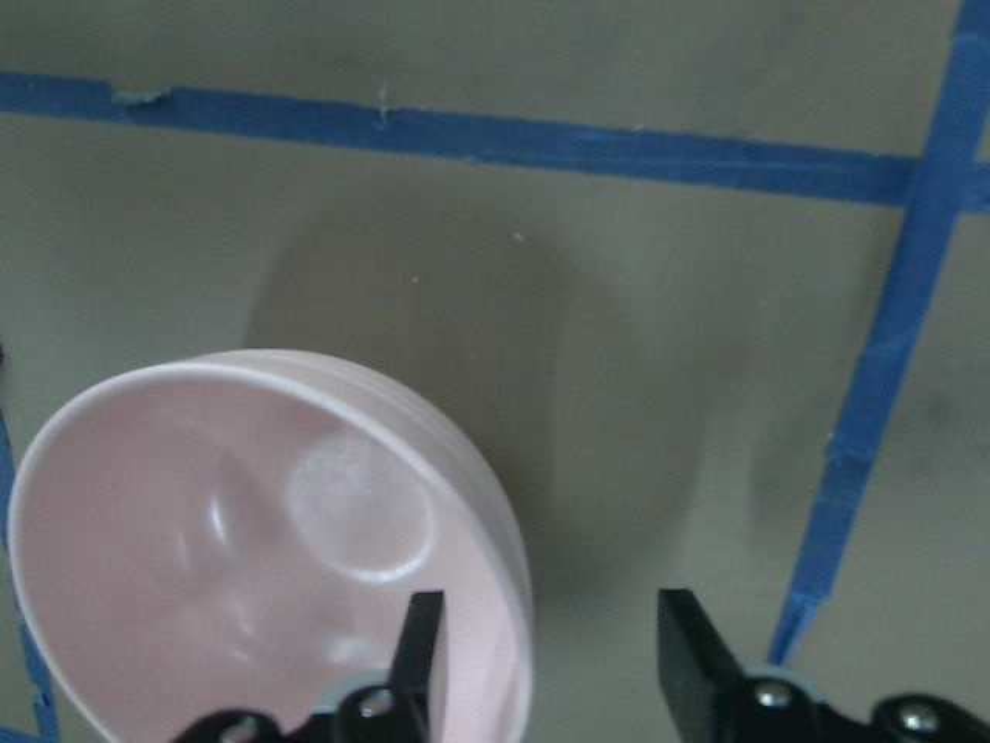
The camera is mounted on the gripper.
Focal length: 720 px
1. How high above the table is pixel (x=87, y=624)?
4.8 centimetres
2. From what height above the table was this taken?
16.4 centimetres
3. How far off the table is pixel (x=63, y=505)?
4.7 centimetres
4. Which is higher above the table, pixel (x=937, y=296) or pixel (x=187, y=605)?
pixel (x=187, y=605)
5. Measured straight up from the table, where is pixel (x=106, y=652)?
4.8 centimetres
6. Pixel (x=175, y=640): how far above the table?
3.3 centimetres
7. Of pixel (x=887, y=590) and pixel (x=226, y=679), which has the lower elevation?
pixel (x=887, y=590)
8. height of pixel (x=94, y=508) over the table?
4.0 centimetres
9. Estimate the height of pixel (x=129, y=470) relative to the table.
3.1 centimetres
